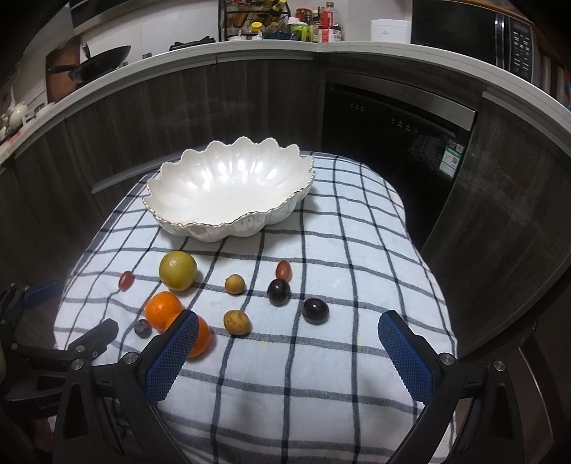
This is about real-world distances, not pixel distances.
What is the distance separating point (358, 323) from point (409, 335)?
0.148 metres

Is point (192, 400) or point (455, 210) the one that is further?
point (455, 210)

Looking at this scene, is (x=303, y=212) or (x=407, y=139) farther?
(x=407, y=139)

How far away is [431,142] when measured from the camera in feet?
1.334

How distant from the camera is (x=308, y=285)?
258mm

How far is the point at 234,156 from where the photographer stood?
429 mm

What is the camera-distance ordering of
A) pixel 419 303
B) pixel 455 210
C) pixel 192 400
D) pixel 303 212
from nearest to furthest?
pixel 192 400 → pixel 419 303 → pixel 303 212 → pixel 455 210

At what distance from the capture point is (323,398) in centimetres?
16.4

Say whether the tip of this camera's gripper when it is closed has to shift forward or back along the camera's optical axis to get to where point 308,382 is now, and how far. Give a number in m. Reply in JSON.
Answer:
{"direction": "forward", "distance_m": 0.047}

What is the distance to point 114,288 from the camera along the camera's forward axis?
23.7 cm

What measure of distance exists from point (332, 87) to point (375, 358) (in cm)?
85.5

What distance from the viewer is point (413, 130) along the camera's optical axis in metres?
0.443

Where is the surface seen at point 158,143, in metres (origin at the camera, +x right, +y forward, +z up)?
(-0.471, 0.632, 0.373)

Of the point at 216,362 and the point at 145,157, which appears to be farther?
the point at 145,157

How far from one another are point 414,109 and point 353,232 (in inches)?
15.82

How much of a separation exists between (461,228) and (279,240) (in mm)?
436

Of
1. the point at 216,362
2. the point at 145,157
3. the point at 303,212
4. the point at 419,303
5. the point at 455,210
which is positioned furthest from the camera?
the point at 145,157

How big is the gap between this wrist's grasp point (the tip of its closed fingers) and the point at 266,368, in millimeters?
102

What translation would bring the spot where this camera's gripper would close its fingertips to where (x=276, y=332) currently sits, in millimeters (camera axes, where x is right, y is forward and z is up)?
(-14, 86, -53)

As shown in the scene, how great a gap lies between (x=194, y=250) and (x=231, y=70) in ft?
2.181

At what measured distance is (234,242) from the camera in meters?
0.309

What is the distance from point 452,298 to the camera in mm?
470

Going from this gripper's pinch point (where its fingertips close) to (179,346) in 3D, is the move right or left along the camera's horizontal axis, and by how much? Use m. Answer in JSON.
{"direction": "left", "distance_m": 0.051}

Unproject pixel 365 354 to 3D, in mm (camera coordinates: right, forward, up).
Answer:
(77, 193, -109)

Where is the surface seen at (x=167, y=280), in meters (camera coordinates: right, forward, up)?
(-0.140, 0.223, -0.040)

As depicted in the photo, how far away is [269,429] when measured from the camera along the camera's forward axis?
0.142 m

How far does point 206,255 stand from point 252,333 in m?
0.134
